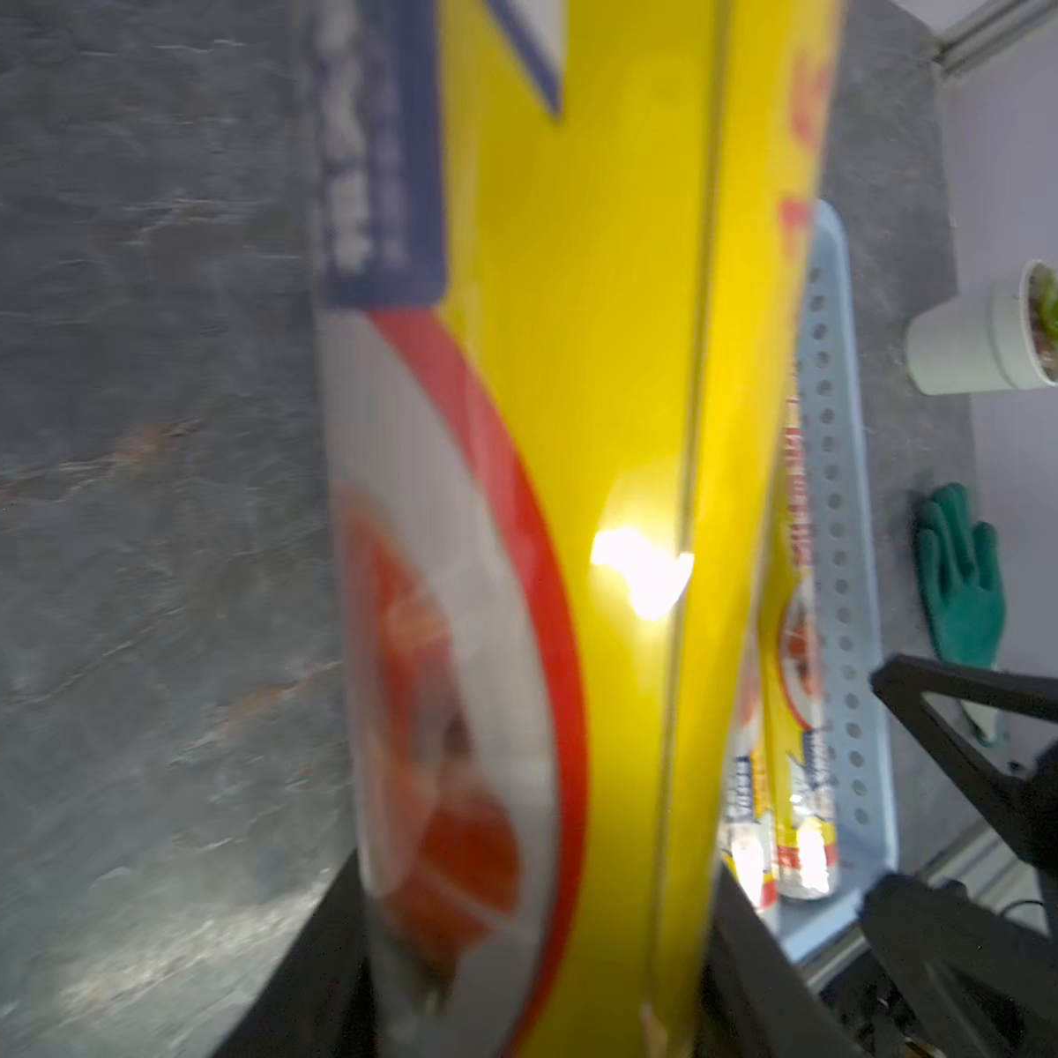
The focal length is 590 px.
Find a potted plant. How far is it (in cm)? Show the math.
Position in the image: (1001, 339)
Endpoints: (986, 287), (1034, 388)
Span in the image = sqrt((1034 - 986)**2 + (388 - 287)**2) = 112 px
Actual span ~ 8.0 cm
Depth = focal length * actual span / span in the image = 590 * 8.0 / 112 = 42.1 cm
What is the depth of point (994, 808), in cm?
19.8
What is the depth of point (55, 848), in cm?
20.1
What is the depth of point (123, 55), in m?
0.223
